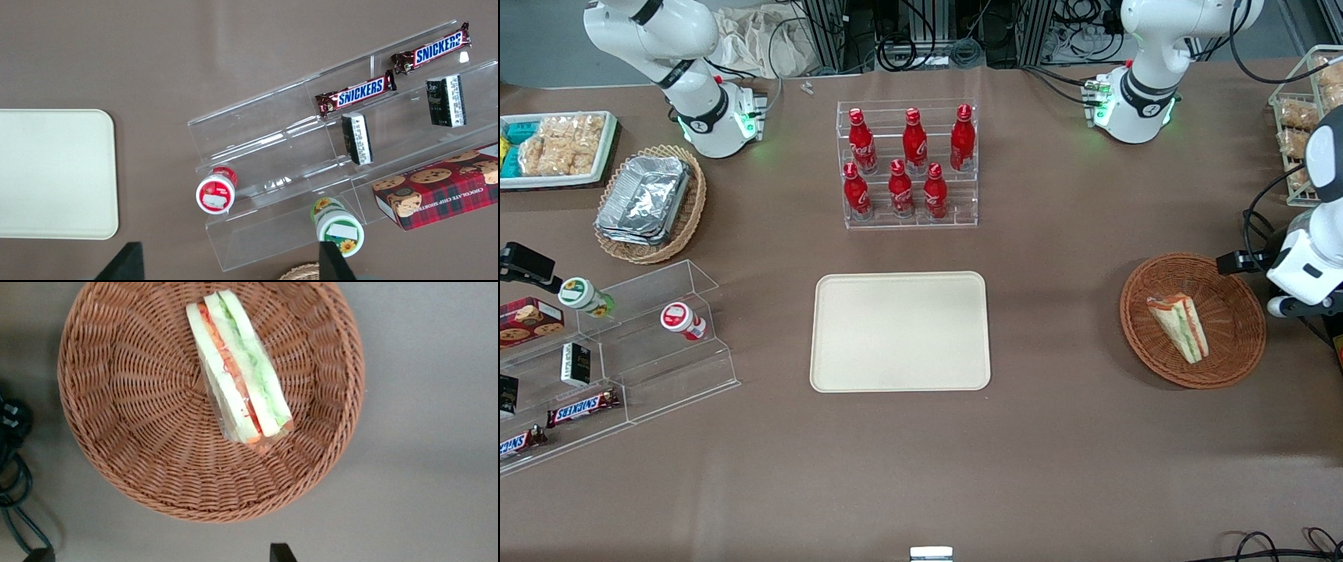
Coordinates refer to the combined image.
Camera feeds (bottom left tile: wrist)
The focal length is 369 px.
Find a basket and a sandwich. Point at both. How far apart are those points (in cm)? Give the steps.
Basket: at (127, 392), depth ≈ 40.1 cm
Sandwich: at (238, 369), depth ≈ 30.3 cm
Difference in the image plane ≈ 11.5 cm
Depth difference = 40.1 - 30.3 = 9.8 cm
Straight-line distance = √(difference in the image plane² + depth difference²) = √(11.5² + 9.8²) = 15.1 cm
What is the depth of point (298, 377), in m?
0.380
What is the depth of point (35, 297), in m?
0.384
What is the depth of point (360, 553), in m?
0.465
